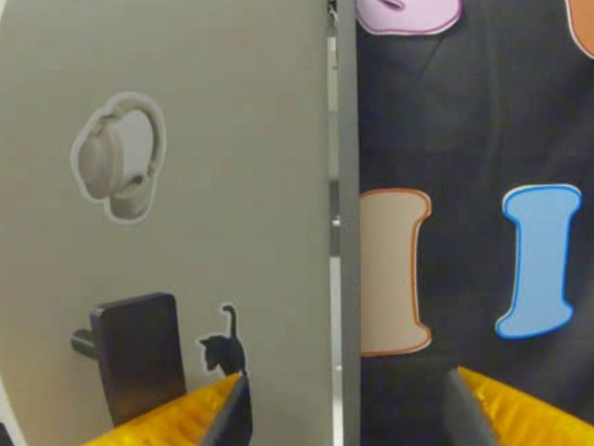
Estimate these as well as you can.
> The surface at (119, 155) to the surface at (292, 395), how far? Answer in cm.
20.7
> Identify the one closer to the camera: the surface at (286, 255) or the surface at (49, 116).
surface at (49, 116)
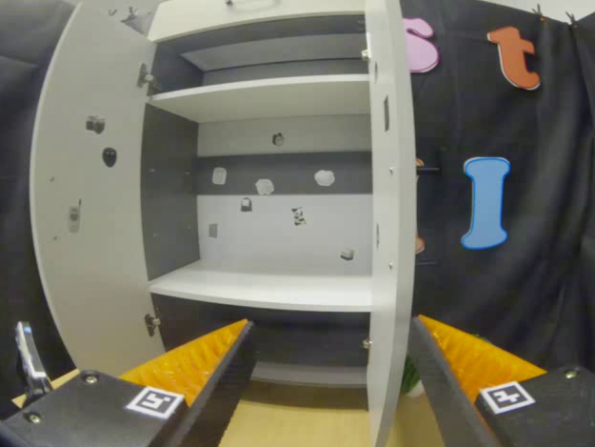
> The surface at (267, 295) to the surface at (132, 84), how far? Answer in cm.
55.9
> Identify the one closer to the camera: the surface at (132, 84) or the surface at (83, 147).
surface at (83, 147)
